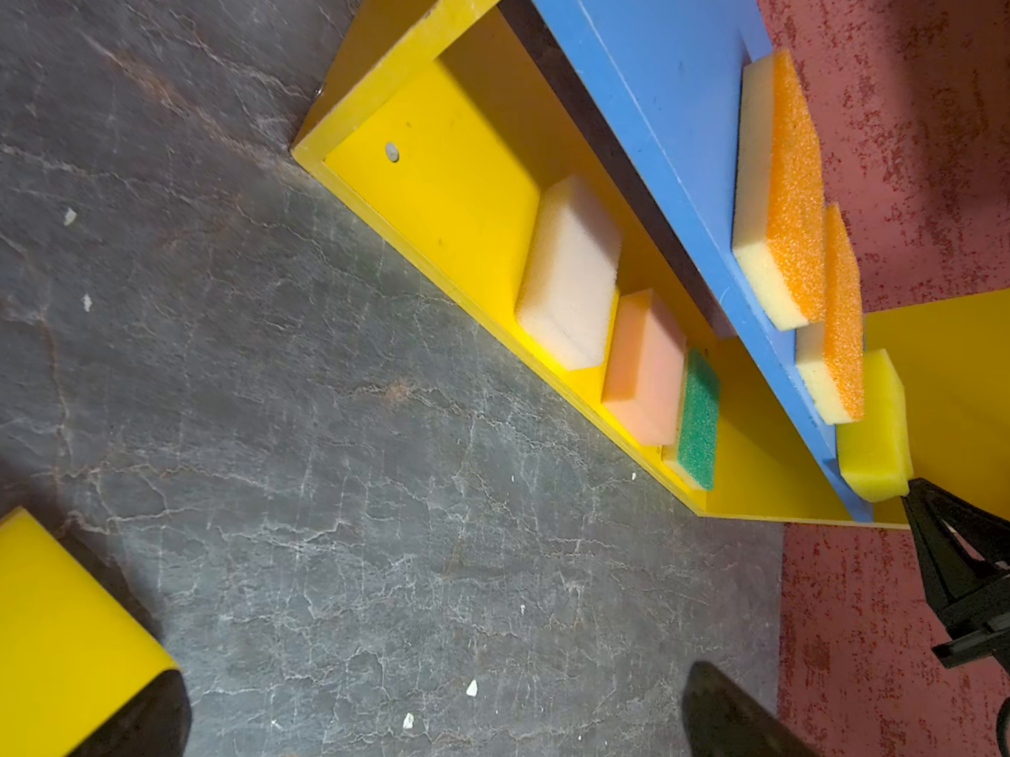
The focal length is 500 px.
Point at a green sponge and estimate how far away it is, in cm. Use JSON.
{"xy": [690, 457], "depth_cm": 46.2}
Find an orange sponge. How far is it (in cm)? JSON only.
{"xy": [778, 223], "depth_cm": 22.1}
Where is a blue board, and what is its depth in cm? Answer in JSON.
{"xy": [660, 35], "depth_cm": 19.1}
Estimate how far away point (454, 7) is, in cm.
15.8
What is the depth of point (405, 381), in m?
0.28
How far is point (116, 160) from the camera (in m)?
0.19
